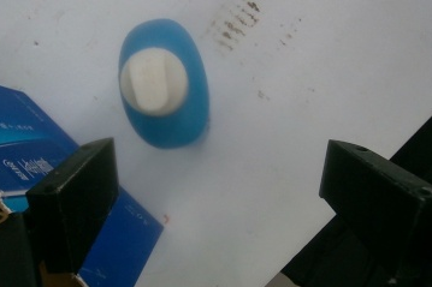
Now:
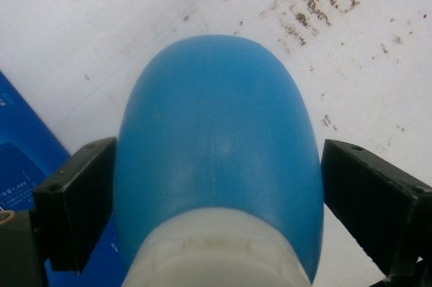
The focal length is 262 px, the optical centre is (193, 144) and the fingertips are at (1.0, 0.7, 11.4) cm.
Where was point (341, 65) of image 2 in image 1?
[258, 57]
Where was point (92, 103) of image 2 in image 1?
[100, 114]
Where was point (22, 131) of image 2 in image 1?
[55, 135]
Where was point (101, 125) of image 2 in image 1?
[109, 128]
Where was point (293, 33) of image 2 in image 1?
[223, 44]
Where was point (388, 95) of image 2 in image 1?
[295, 70]
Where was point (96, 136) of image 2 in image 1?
[98, 136]
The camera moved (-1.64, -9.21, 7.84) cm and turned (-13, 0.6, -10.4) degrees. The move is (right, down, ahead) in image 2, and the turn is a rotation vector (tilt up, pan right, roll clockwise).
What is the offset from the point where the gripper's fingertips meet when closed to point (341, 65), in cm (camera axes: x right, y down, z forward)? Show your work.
Same point in image 1: (258, 57)
Lens distortion: small
Corrected for the turn = (258, 57) rotated by (13, -0.6, 10.4) degrees = (284, 0)
Shift in y = 0 - 65 = -65 px
Pixels from centre = 0 - 144 = -144 px
Depth = (focal length × move down - pixels from centre × move ahead) / shift = (262 × (-9.21) - (-144) × 7.84) / (-65) = (-2413.02 - (-1128.96)) / (-65) = -1284.06 / (-65) = 19.8 cm
Right of the camera = (x - centre x) × depth / focal length = (341 - 193) × 19.8 / 262 = 11.2 cm
Down from the camera = (y - centre y) × depth / focal length = (65 - 144) × 19.8 / 262 = -6.0 cm
From the fingertips = (right, down, depth) - fingertips = (11.2, -6.0, 19.8) - (1.0, 0.7, 11.4) = (10.2, -6.7, 8.4) cm
Between the fingers? no
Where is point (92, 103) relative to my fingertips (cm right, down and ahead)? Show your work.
Same point in image 1: (100, 114)
Lens distortion: small
Corrected for the turn = (100, 114) rotated by (13, -0.6, 10.4) degrees = (104, 33)
Shift in y = 33 - 103 = -70 px
Pixels from centre = 33 - 144 = -111 px
Depth = (focal length × move down - pixels from centre × move ahead) / shift = (262 × (-9.21) - (-111) × 7.84) / (-70) = (-2413.02 - (-870.24)) / (-70) = -1542.78 / (-70) = 22.0 cm
Right of the camera = (x - centre x) × depth / focal length = (92 - 193) × 22.0 / 262 = -8.5 cm
Down from the camera = (y - centre y) × depth / focal length = (103 - 144) × 22.0 / 262 = -3.4 cm
From the fingertips = (right, down, depth) - fingertips = (-8.5, -3.4, 22.0) - (1.0, 0.7, 11.4) = (-9.5, -4.1, 10.6) cm
Between the fingers? no
